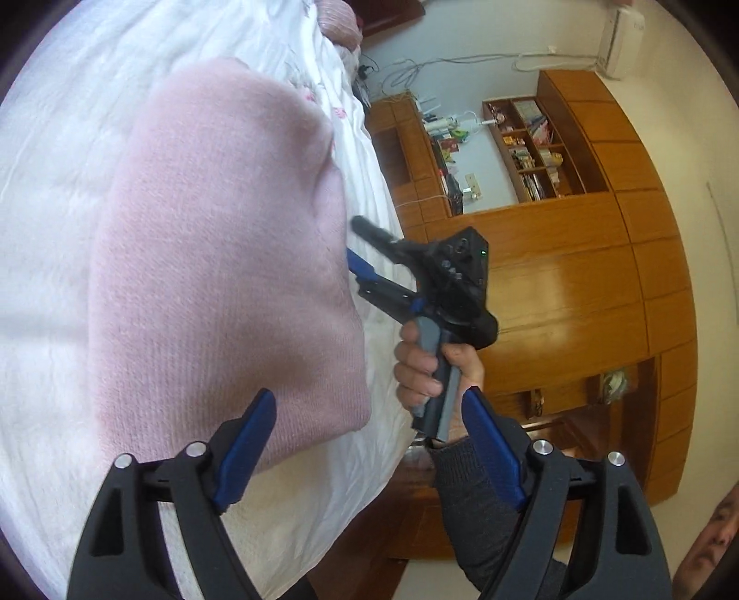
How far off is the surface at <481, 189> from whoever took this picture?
Roughly 2.11 m from the viewpoint.
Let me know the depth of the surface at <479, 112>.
It's roughly 1.98 m from the lens.
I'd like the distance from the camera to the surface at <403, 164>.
The camera is 1.77 m from the surface at <403, 164>.
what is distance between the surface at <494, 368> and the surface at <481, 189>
My estimate is 1.51 m.
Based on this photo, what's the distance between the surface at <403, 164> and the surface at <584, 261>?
Estimated: 1.36 m.
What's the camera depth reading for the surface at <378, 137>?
1.83 m or so.
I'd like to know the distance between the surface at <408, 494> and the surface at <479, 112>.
It's about 3.68 m.
